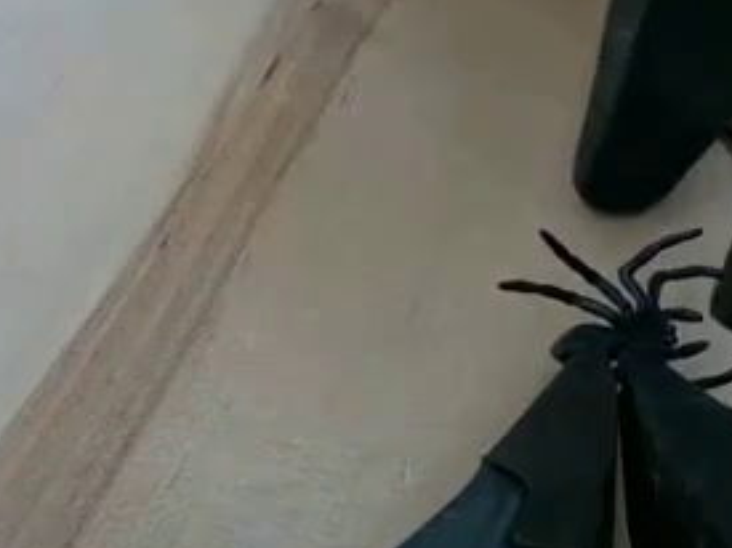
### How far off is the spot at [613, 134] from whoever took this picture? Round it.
12 centimetres

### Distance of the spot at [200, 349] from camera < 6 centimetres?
nope

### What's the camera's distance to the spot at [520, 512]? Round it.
6 centimetres

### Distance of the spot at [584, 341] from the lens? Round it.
11 centimetres

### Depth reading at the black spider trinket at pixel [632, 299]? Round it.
12 centimetres

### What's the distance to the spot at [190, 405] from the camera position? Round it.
10 centimetres

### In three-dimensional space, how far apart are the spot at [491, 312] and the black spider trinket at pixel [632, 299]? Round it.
2 centimetres

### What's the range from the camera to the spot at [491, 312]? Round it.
11 centimetres

